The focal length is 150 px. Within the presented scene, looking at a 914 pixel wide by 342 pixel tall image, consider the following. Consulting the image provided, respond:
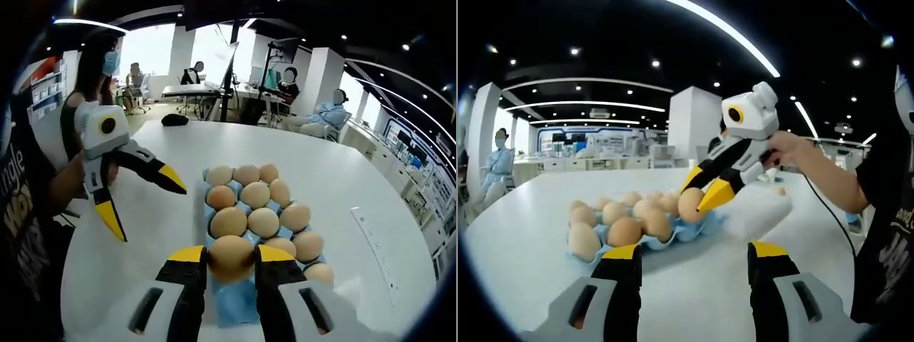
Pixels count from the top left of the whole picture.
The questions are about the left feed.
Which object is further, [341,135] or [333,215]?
[341,135]

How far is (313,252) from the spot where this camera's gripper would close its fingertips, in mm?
98

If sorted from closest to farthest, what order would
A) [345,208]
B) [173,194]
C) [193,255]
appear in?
[193,255] < [173,194] < [345,208]

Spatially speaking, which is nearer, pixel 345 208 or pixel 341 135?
pixel 345 208

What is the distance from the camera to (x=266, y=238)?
16.6 centimetres

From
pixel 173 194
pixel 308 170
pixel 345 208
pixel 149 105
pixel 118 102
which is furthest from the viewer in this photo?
pixel 149 105

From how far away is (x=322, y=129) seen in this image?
4.996 feet

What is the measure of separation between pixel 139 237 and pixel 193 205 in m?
0.103

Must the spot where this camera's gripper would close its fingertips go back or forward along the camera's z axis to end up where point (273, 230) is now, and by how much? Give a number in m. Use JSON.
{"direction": "forward", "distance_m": 0.039}

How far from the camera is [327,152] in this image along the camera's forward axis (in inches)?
21.23

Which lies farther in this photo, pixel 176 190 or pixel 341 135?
pixel 341 135

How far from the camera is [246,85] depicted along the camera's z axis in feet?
7.744

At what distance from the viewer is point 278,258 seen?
0.084m

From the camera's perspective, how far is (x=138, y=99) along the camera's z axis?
2963 mm

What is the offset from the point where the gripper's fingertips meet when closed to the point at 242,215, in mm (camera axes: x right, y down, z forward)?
(3, -9, 43)

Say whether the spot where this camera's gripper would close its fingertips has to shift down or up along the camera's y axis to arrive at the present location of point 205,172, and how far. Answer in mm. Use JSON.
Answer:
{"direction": "up", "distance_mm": 62}

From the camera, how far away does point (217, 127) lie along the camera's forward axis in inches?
20.83

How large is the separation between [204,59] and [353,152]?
4376mm

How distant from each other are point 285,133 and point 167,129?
18.92 inches

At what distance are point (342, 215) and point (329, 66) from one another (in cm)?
443.7

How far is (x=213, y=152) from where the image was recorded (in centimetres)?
37.8

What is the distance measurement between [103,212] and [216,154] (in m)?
0.291

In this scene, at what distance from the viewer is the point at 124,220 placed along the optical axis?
187 mm

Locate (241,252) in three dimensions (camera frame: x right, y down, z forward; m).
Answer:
(0.009, 0.060, 0.107)

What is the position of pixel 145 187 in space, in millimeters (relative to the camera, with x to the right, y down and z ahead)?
(-160, 20, 251)

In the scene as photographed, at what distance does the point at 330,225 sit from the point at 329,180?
0.176 metres

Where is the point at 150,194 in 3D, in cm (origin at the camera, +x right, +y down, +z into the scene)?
(-14.3, 3.2, 24.1)
